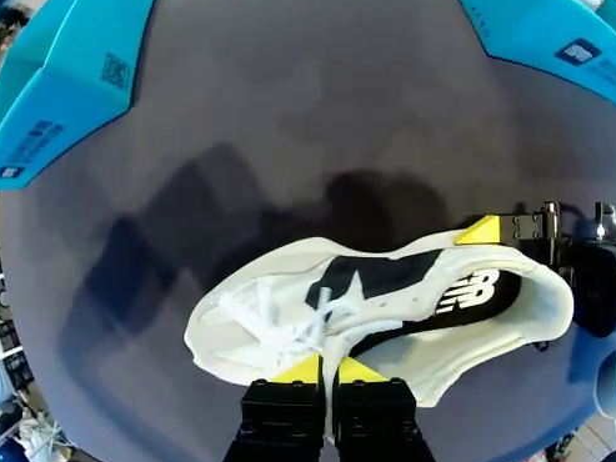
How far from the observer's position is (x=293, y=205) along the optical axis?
0.737 ft

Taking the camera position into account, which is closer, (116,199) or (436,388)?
(436,388)

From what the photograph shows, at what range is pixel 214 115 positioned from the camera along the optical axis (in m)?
0.23

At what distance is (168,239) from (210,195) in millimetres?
64

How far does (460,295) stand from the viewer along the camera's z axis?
0.18 meters

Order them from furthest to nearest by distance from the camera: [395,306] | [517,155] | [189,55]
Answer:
[189,55] → [517,155] → [395,306]

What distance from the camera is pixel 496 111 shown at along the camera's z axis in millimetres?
200

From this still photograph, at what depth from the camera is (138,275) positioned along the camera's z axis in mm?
243

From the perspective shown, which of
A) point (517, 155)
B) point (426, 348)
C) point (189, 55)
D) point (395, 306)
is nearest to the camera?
point (395, 306)

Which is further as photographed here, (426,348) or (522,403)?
(522,403)

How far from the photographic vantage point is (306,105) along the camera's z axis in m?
0.22

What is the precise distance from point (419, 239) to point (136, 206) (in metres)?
0.28

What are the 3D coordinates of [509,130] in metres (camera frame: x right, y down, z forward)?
(0.203, -0.111, 0.200)

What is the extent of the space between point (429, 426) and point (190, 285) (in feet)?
1.02

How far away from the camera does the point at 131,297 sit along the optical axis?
246mm

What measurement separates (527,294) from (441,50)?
24.7 cm

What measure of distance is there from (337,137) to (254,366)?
0.625ft

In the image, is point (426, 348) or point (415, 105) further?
point (415, 105)

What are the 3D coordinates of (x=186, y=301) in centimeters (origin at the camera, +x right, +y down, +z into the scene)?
(-12.3, 6.8, 23.9)

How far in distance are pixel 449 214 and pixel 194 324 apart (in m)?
0.23

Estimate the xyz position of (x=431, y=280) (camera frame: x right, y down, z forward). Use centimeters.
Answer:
(6.4, 2.5, 12.4)

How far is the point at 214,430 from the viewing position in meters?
0.25

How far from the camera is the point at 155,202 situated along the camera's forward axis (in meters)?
0.24
